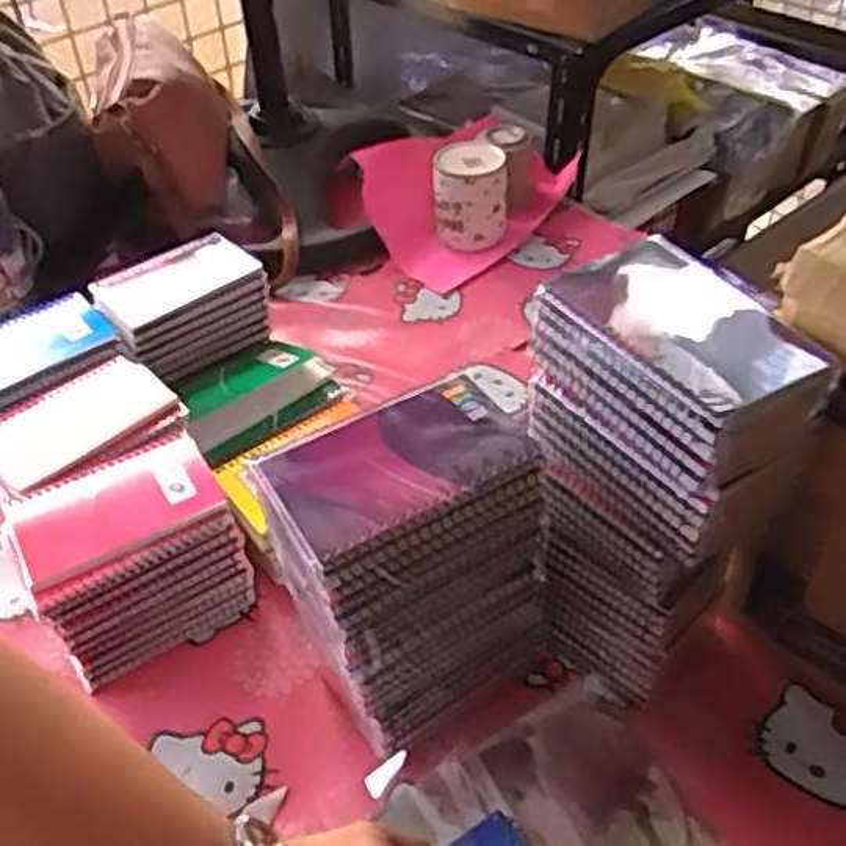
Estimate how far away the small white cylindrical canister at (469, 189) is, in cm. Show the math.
Opposite edges: (469, 140), (469, 253)
Physical span ~ 12.8 cm
Span in the image = 253 - 140 = 113 px
Focal length ~ 900 px
Depth = focal length * physical span / span in the image = 900 * 12.8 / 113 = 101.9 cm
